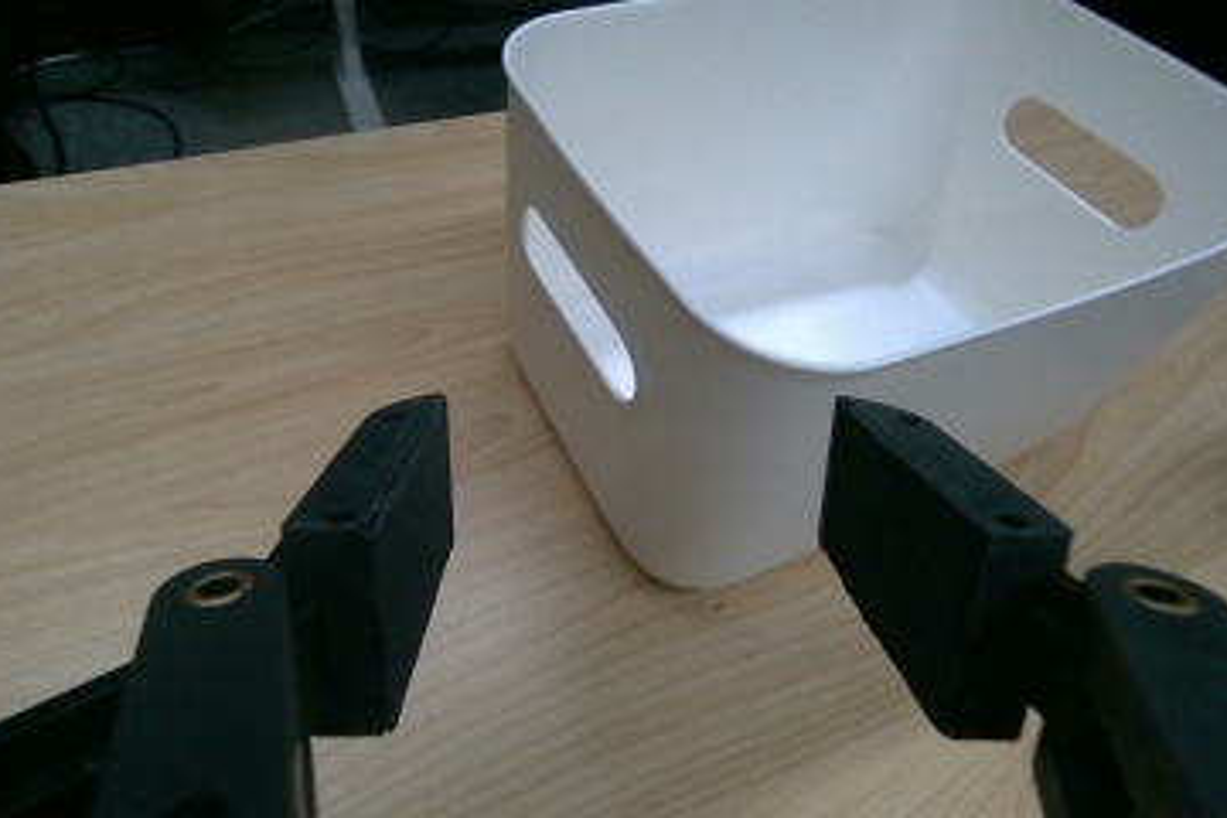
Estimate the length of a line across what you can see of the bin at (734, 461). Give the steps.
True span ~ 24.5 cm
Edges: (512, 294), (1218, 294)
Span in pixels = 1218 - 512 = 706 px
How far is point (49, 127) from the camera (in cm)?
131.6
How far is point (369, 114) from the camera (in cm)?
146.4
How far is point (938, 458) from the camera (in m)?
0.084
